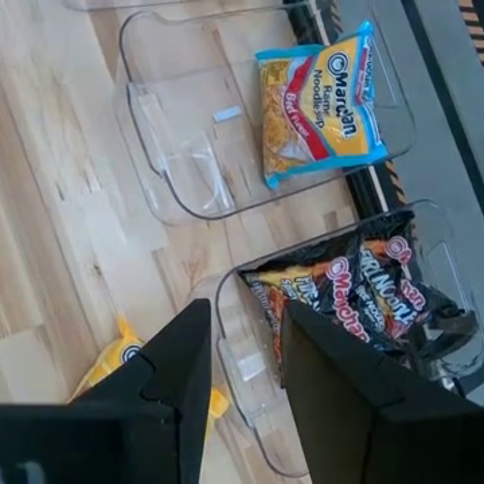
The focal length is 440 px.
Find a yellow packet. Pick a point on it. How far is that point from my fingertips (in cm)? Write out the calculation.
Where the fingertips would meet: pixel (256, 316), depth ≈ 10.9 cm
Yellow packet: pixel (323, 136), depth ≈ 42.1 cm
Forward = object depth − fingertip depth = 42.1 − 10.9 = 31.2 cm
Right of the fingertips ≈ 9.5 cm
Down from the fingertips ≈ -12.2 cm
Straight-line distance = √(forward² + right² + down²) = √(31.2² + 9.5² + (-12.2)²) = 34.8 cm
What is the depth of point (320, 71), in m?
0.425
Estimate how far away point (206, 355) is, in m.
0.082
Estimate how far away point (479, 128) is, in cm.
178.2
